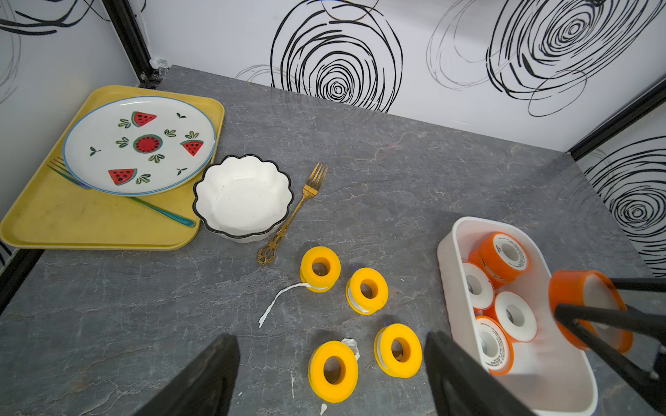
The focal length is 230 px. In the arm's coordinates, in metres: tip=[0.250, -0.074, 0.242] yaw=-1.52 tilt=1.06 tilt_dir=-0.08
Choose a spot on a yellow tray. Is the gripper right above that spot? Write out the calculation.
Yellow tray: pixel (59, 215)
Spot straight below the gripper: (287, 361)
Error right in the image ≈ -0.321 m
Error up in the image ≈ 0.157 m
Image right, in the arm's axes = (cos(yaw), sin(yaw)) = (cos(-1.52), sin(-1.52)) = (0.051, -0.999)
Image up, in the arm's axes = (-sin(yaw), cos(yaw)) = (0.999, 0.051)
Move = error right × image right + error up × image up = -0.321 × (0.051, -0.999) + 0.157 × (0.999, 0.051) = (0.140, 0.329) m
New position = tip + move = (0.250, -0.074) + (0.140, 0.329) = (0.390, 0.255) m
Distance to move = √(0.140² + 0.329²) = 0.358 m
Lined up (within 0.02 m)? 0.358 ≥ 0.02, so no
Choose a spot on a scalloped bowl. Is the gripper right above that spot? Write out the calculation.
Scalloped bowl: pixel (244, 194)
Spot straight below the gripper: (287, 361)
Error right in the image ≈ -0.093 m
Error up in the image ≈ 0.220 m
Image right, in the arm's axes = (cos(yaw), sin(yaw)) = (cos(-1.52), sin(-1.52)) = (0.051, -0.999)
Image up, in the arm's axes = (-sin(yaw), cos(yaw)) = (0.999, 0.051)
Move = error right × image right + error up × image up = -0.093 × (0.051, -0.999) + 0.220 × (0.999, 0.051) = (0.215, 0.104) m
New position = tip + move = (0.250, -0.074) + (0.215, 0.104) = (0.465, 0.030) m
Distance to move = √(0.215² + 0.104²) = 0.239 m
Lined up (within 0.02 m)? 0.239 ≥ 0.02, so no
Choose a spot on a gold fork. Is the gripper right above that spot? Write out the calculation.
Gold fork: pixel (310, 189)
Spot straight below the gripper: (287, 361)
Error right in the image ≈ 0.018 m
Error up in the image ≈ 0.251 m
Image right, in the arm's axes = (cos(yaw), sin(yaw)) = (cos(-1.52), sin(-1.52)) = (0.051, -0.999)
Image up, in the arm's axes = (-sin(yaw), cos(yaw)) = (0.999, 0.051)
Move = error right × image right + error up × image up = 0.018 × (0.051, -0.999) + 0.251 × (0.999, 0.051) = (0.252, -0.005) m
New position = tip + move = (0.250, -0.074) + (0.252, -0.005) = (0.502, -0.079) m
Distance to move = √(0.252² + (-0.005)²) = 0.252 m
Lined up (within 0.02 m)? 0.252 ≥ 0.02, so no
